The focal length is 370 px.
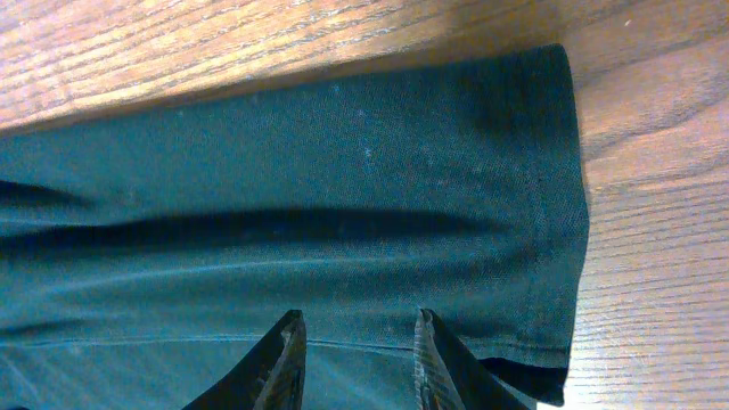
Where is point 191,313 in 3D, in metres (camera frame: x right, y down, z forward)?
(-0.100, 0.065, 0.216)

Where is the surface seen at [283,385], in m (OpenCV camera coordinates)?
(-0.015, 0.036, 0.073)

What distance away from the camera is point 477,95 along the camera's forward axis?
13.8 centimetres

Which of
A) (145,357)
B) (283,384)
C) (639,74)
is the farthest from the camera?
(145,357)

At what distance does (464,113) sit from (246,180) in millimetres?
103

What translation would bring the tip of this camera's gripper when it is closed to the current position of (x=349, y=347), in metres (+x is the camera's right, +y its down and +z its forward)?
(-0.006, 0.043, 0.104)

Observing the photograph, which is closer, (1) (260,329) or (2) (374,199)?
(2) (374,199)

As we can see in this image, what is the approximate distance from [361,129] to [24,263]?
0.23 m

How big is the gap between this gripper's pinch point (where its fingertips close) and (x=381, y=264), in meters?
0.08

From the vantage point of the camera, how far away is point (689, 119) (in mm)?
127

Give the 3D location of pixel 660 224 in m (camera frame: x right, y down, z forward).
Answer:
(0.115, 0.008, 0.141)

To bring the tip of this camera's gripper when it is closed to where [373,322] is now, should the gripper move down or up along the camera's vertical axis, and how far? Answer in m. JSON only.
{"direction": "down", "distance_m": 0.026}

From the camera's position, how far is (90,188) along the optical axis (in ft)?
0.66

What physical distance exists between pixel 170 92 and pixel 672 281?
9.10 inches

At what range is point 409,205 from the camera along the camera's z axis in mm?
159

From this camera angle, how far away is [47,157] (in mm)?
202

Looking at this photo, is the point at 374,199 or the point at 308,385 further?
the point at 308,385

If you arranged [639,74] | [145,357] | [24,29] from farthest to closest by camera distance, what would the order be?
[145,357], [24,29], [639,74]

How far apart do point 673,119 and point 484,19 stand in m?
0.07

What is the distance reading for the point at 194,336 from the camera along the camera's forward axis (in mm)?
223

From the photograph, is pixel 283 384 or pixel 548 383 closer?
pixel 283 384

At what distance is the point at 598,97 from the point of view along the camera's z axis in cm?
13.1

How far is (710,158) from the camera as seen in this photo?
0.425 ft

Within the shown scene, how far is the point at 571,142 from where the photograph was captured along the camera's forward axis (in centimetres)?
13.7

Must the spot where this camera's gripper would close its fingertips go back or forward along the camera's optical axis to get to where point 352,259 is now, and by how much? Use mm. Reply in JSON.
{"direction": "forward", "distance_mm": 81}

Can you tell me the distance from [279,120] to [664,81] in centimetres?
14.4

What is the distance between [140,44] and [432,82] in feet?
0.43
